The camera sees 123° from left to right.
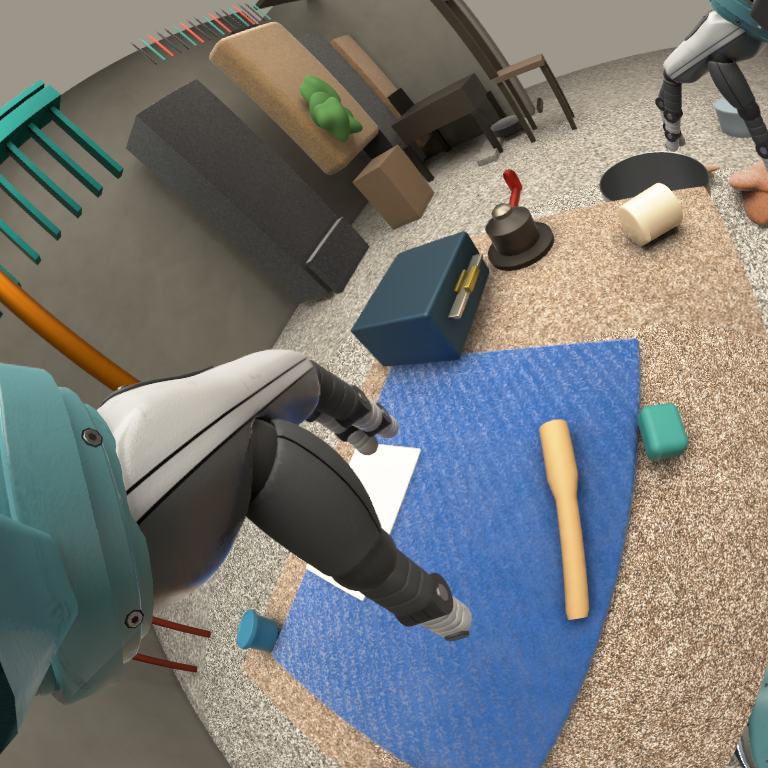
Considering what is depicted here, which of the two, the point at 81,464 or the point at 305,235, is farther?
the point at 305,235

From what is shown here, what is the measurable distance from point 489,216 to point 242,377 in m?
1.888

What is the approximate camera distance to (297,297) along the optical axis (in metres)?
2.422

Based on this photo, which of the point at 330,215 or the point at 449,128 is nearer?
the point at 330,215

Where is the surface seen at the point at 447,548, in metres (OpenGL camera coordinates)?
(0.079, -0.205, -0.410)

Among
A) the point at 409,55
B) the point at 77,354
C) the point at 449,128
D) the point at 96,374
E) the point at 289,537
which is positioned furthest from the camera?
the point at 449,128

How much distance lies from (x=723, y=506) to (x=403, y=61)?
134.78 inches

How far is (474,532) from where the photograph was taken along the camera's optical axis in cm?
40.0

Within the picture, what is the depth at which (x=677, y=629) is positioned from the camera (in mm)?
200

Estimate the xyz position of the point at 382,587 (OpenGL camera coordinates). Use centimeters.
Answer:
(0.0, -6.2, -9.7)

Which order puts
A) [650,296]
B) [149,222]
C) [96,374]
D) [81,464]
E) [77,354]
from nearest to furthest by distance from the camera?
1. [81,464]
2. [650,296]
3. [77,354]
4. [96,374]
5. [149,222]

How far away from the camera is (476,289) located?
0.632 meters

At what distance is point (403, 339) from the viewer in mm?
593

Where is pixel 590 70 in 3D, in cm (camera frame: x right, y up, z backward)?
(209.2, 317.7, -218.2)

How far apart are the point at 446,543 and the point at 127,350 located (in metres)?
2.123

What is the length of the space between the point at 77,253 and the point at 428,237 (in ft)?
6.997

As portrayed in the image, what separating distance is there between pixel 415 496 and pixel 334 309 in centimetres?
182.1

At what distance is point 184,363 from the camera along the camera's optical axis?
6.610ft

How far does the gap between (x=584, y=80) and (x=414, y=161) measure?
78.51 inches

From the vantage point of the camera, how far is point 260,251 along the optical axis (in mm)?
2087

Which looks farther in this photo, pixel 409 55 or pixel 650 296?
pixel 409 55

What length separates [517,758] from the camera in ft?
0.648

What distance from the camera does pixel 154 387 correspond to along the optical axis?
0.220ft
